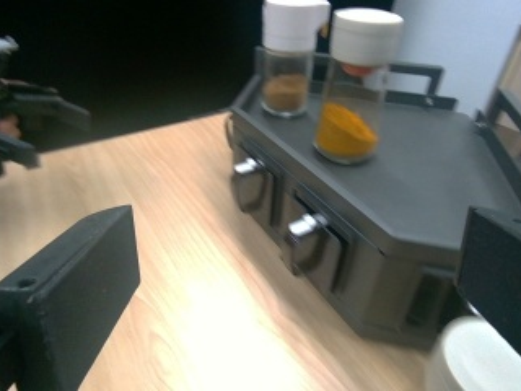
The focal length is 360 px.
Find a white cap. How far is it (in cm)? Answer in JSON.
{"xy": [367, 28], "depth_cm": 30.4}
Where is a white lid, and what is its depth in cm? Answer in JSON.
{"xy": [474, 362], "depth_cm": 26.1}
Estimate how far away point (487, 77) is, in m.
1.53
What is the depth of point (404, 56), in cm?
183.4
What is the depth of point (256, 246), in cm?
48.6
